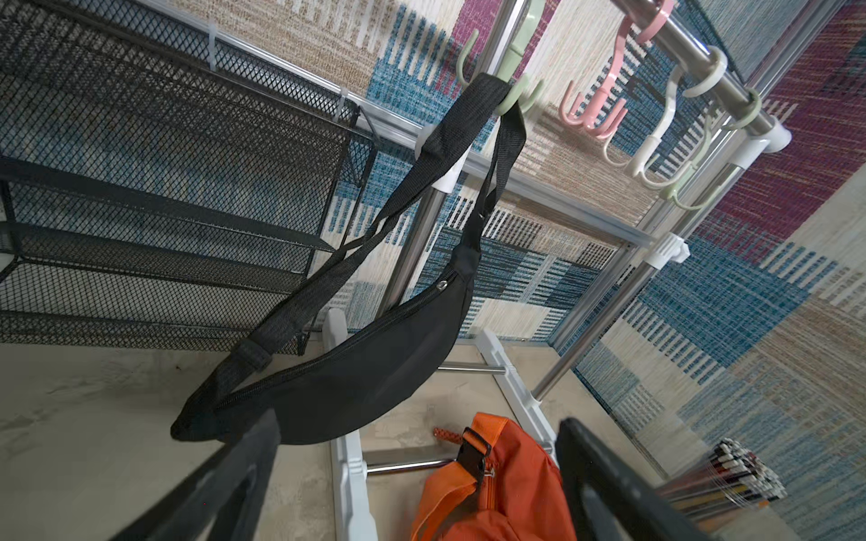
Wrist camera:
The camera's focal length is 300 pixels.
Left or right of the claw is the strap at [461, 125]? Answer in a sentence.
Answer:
In the photo, the strap at [461, 125] is found to the right of the gripper.
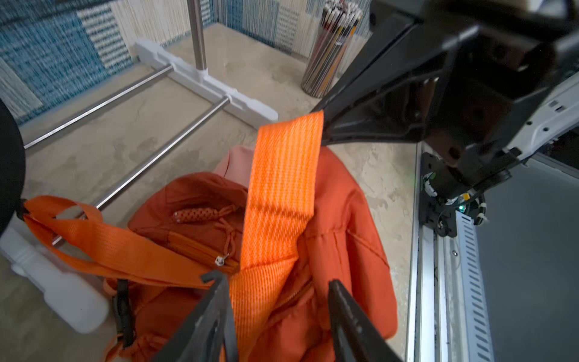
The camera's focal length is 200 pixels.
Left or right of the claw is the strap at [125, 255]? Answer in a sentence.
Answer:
In the photo, the strap at [125, 255] is found to the left of the gripper.
